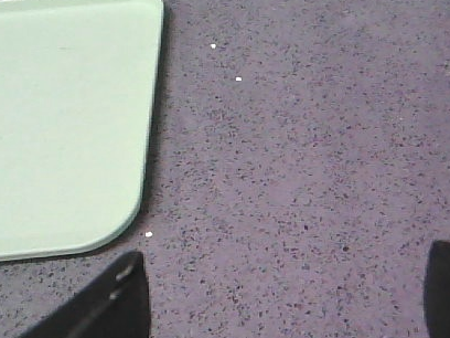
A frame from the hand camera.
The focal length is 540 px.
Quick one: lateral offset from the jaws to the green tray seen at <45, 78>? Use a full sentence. The side offset from the fingertips to the green tray seen at <45, 78> works out to 19.0 cm left.
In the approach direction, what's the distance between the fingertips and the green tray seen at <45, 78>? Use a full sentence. To be level with the green tray seen at <45, 78>, the gripper must still advance 31.4 cm.
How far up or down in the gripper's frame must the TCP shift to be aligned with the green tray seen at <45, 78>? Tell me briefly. The gripper should go 3.5 cm down.
